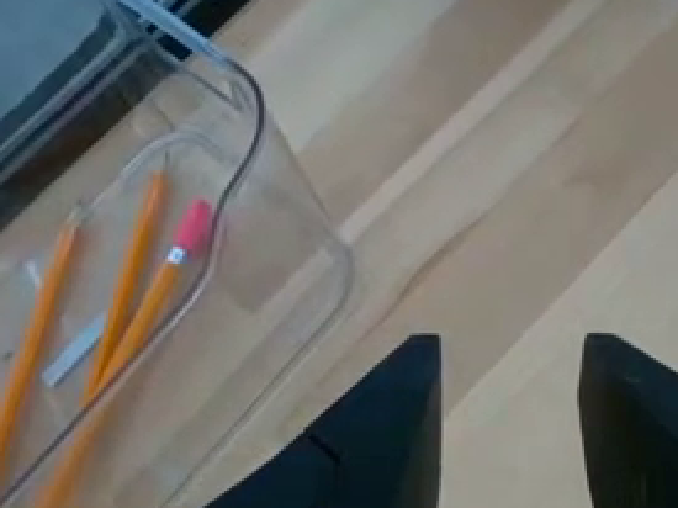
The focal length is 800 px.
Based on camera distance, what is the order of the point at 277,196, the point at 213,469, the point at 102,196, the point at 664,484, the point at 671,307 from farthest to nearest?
the point at 102,196 > the point at 277,196 > the point at 213,469 > the point at 671,307 > the point at 664,484

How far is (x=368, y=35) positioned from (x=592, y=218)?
0.152 m

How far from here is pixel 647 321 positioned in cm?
28.0

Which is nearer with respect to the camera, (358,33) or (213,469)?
(213,469)

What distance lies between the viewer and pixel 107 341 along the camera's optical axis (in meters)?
0.364

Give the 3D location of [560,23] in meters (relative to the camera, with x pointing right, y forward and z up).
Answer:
(0.101, 0.352, 0.105)

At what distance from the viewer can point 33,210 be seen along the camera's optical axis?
42.3 cm

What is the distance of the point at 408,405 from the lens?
82 millimetres

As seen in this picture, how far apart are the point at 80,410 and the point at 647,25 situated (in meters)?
0.295

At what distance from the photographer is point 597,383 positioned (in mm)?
91

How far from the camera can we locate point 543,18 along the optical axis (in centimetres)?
35.7

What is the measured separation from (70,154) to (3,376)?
4.59 inches

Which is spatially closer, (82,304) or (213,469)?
(213,469)

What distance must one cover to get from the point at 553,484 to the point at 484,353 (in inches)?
2.16

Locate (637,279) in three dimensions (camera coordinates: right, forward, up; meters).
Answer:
(0.112, 0.288, -0.010)

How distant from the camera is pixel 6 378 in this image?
38.1 centimetres

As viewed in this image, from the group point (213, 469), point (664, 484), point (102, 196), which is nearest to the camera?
point (664, 484)

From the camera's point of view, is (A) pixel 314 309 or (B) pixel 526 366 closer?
(B) pixel 526 366

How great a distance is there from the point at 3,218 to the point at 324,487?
0.398 meters

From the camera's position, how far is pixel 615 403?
0.277 ft

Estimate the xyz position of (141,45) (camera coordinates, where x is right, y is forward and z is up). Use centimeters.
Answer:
(-10.0, 42.5, 10.7)

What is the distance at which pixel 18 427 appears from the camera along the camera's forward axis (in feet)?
1.208

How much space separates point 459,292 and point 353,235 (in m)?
0.056
